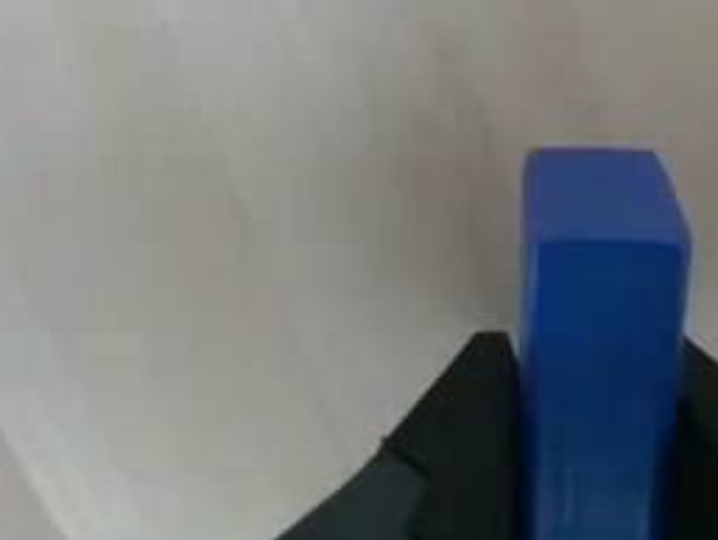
**Question:** How far apart are the spot at <663, 225> and the spot at <702, 65> in real space, point to point (cm)? Round it. Write numbers in words.
**Answer:** Four centimetres.

**Question:** please estimate depth for the spot at <663, 225>
Answer in cm. Round it. Write numbers in words.
**Answer:** Eight centimetres.

**Question:** The spot at <702, 65> and the spot at <57, 166>: which of them is farther from the lens?
**Answer:** The spot at <57, 166>.

**Question:** Which has the larger depth value, the spot at <702, 443> or the spot at <484, 256>?
**Answer:** The spot at <484, 256>.

**Question:** How far away does the spot at <60, 362> sit from the point where this was shot (cm)? Round it. Write numbers in words.
**Answer:** Fourteen centimetres.

**Question:** Looking at this photo, what's the depth of the spot at <680, 1> (cm)? Round it. Write numbers in words.
**Answer:** Eleven centimetres.

**Question:** what is distance between the spot at <702, 443> and the spot at <57, 166>
Answer in cm. Round it. Write numbers in words.
**Answer:** Ten centimetres.

**Question:** what is distance between the spot at <484, 256> and the spot at <680, 1>
Answer in cm. Round it. Write numbers in words.
**Answer:** Four centimetres.

